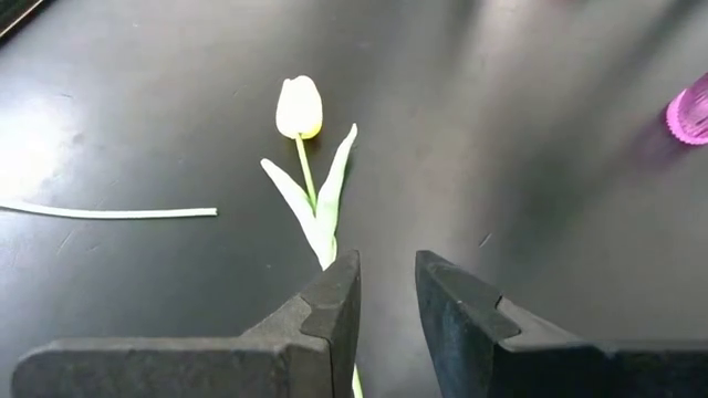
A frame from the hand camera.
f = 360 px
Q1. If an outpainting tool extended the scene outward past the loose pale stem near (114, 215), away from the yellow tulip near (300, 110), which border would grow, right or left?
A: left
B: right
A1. A

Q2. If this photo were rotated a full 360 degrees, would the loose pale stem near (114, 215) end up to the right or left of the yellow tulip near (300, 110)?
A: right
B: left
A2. B

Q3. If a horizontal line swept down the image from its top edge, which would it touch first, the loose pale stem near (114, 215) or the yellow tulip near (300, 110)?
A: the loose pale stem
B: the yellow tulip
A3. B

